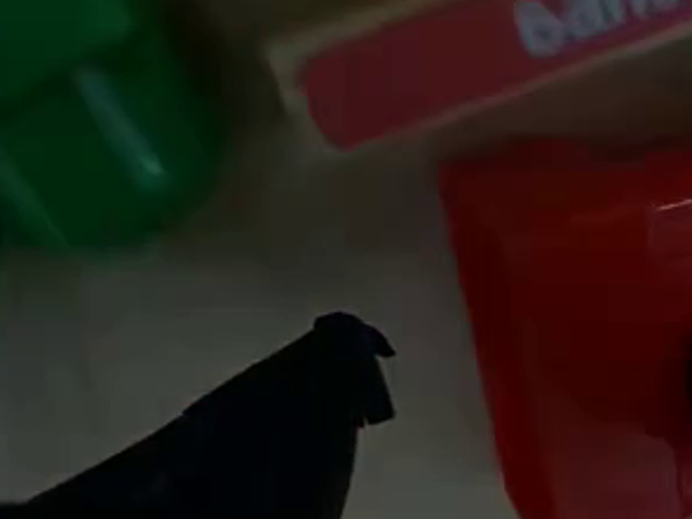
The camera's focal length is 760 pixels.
Input: Say the depth of point (411, 398). Report lengths in centimetres.
Output: 13.1 centimeters.
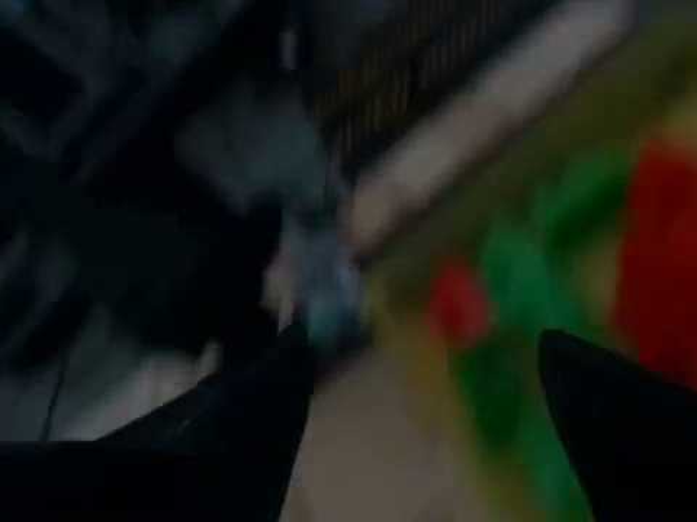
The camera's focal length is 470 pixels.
Input: Say the depth of point (584, 350). Report lengths in centimetres.
Output: 8.6 centimeters.
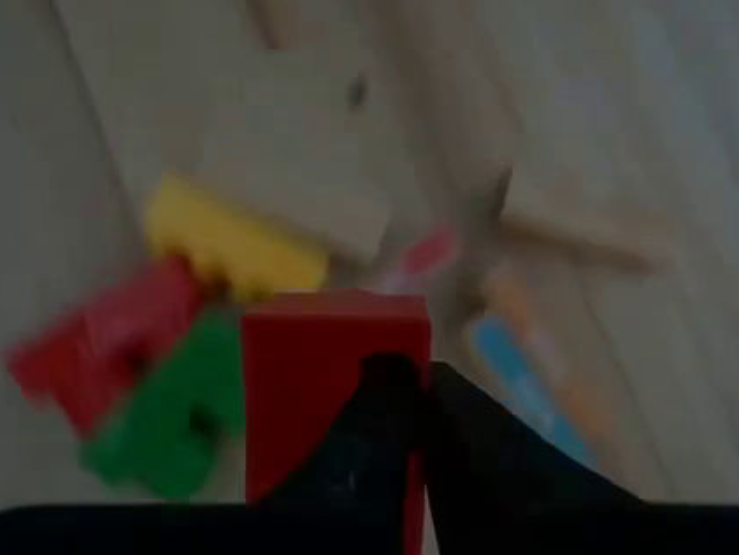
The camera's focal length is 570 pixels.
Input: Say the depth of point (381, 441). Report lengths in centimetres.
Output: 7.1 centimeters.
